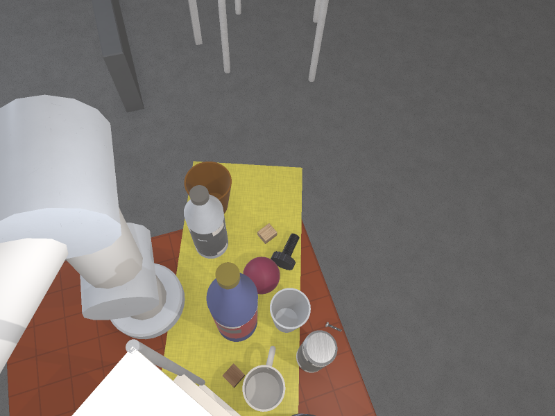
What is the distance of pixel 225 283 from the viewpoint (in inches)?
20.00

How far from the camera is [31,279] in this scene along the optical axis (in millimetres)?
364

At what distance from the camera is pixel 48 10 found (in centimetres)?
198.6

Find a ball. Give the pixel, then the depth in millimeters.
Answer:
[263, 274], 755 millimeters

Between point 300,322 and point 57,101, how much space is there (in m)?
0.532

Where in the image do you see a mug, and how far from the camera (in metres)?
(264, 385), 0.734 metres

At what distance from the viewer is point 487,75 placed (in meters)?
1.938

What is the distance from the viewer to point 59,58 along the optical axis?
1860mm

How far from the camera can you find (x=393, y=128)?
1779 mm

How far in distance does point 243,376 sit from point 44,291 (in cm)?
42.0

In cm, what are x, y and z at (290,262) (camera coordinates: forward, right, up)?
(79.6, 2.4, -10.4)

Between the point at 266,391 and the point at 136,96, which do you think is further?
the point at 136,96

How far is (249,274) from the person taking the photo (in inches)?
29.97

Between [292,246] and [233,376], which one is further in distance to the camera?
[292,246]

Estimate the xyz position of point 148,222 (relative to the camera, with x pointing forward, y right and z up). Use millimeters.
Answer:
(1538, -477, -52)

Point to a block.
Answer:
(234,375)

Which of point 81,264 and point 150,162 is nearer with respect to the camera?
point 81,264

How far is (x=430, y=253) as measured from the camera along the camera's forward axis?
1.537m

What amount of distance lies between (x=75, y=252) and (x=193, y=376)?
0.290 m

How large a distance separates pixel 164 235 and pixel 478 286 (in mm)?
1166

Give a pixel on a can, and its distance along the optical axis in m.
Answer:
(316, 351), 0.638 m
